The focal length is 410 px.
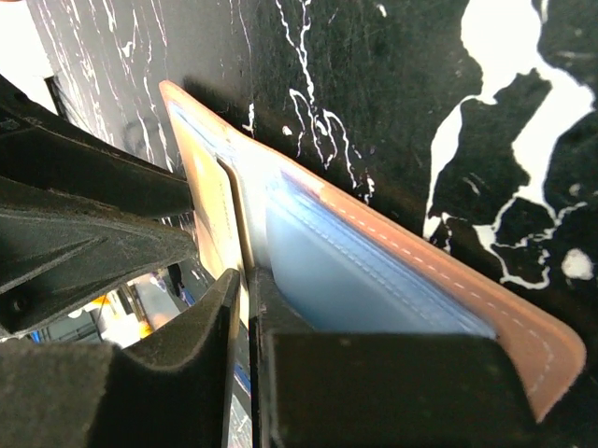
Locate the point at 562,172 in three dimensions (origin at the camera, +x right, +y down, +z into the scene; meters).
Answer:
(0.036, -0.007, 0.059)

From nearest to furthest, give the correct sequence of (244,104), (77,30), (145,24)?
(244,104)
(145,24)
(77,30)

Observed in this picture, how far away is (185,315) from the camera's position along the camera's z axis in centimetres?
9.5

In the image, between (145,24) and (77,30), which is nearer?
(145,24)

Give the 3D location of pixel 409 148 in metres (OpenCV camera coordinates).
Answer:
(0.021, -0.014, 0.079)

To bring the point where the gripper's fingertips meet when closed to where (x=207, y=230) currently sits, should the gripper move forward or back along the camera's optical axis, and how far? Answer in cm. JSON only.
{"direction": "forward", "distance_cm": 3.2}

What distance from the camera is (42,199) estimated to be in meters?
0.128

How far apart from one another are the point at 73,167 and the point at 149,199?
3.4cm

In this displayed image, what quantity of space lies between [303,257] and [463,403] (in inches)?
3.32

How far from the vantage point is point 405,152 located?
0.263 ft

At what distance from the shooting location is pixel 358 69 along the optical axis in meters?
0.081

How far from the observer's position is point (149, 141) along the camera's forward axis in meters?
0.234

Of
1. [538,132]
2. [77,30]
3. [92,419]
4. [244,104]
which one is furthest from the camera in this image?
[77,30]

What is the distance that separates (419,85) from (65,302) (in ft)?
0.496

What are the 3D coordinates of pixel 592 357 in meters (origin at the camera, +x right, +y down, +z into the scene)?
(0.045, 0.021, 0.066)

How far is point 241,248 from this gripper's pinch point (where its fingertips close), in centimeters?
1.0

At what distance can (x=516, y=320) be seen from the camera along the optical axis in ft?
0.231

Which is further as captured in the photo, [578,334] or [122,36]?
[122,36]

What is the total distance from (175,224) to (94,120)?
194 mm

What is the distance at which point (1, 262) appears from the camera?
0.137 m

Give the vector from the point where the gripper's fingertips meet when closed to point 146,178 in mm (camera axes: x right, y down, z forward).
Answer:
(-47, -39, 27)

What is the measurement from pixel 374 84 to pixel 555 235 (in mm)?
41

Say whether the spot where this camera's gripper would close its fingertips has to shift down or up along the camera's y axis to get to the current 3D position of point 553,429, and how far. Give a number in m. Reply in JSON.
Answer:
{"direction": "down", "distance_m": 0.019}

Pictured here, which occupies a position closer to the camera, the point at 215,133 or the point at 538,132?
the point at 538,132

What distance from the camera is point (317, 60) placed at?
9.0 cm

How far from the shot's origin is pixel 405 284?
0.284 feet

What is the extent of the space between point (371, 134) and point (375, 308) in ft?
0.131
